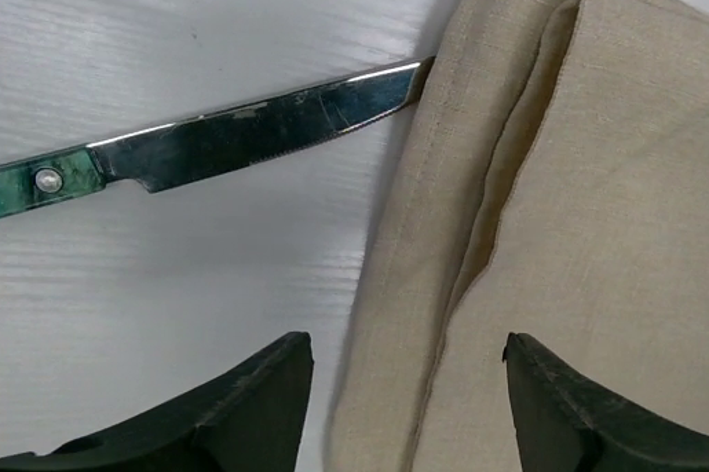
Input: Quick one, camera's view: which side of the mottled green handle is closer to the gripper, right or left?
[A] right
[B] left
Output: [A]
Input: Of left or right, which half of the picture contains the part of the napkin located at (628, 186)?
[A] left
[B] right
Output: [B]
